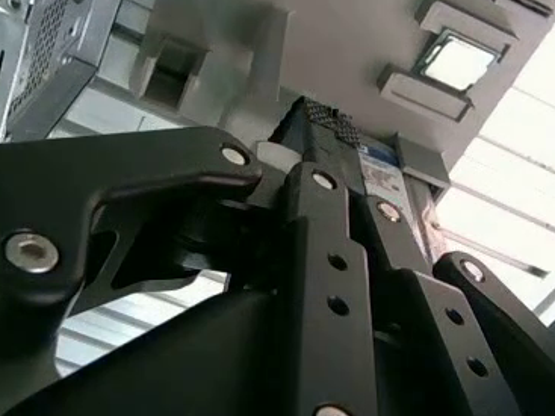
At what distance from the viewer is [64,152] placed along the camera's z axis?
94 millimetres

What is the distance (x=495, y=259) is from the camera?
457 mm

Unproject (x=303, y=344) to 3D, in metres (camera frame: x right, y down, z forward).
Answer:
(0.003, 0.017, 0.077)

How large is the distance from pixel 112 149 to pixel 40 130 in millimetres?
217

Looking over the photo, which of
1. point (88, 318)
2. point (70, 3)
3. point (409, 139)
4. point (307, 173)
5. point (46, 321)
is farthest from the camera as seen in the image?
point (88, 318)

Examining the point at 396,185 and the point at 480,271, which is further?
the point at 396,185

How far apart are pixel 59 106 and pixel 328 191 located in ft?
0.780

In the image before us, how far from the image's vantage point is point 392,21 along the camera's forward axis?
1.126 ft

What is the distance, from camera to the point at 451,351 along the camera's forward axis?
0.089m

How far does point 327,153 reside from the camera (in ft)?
0.485

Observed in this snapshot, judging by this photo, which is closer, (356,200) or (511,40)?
(356,200)

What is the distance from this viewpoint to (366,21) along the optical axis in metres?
0.344

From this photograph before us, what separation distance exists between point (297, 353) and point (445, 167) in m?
0.347

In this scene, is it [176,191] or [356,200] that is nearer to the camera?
[176,191]

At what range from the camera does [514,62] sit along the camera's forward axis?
355 millimetres

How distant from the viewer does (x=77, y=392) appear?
66 millimetres

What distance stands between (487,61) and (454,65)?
0.019 metres

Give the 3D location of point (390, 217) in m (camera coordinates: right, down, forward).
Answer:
(0.025, 0.002, 0.131)

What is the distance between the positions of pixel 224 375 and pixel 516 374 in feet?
0.194

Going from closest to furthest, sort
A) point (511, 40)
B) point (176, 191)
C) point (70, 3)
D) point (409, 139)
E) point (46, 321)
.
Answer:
point (46, 321) → point (176, 191) → point (70, 3) → point (511, 40) → point (409, 139)

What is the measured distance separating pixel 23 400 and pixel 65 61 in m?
0.303

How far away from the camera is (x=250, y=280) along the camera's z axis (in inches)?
4.47

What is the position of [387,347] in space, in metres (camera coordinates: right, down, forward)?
(0.018, 0.022, 0.098)
